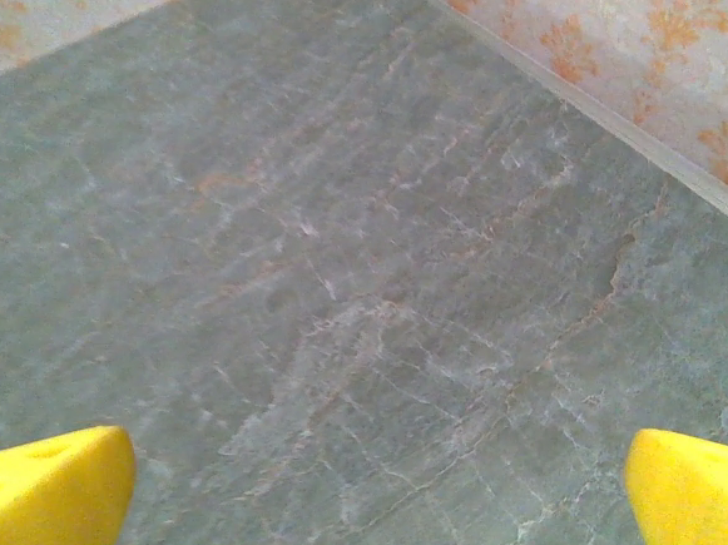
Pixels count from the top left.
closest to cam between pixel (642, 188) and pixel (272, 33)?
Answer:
Pixel (642, 188).
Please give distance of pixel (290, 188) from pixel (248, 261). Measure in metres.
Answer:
~0.052 meters.
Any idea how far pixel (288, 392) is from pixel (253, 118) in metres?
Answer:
~0.197 meters.
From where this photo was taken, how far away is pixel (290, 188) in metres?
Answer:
~0.283 meters.
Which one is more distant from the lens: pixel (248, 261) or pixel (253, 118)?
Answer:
Pixel (253, 118).
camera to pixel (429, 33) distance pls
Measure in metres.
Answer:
~0.348 meters.
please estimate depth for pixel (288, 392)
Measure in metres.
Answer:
~0.213 meters.
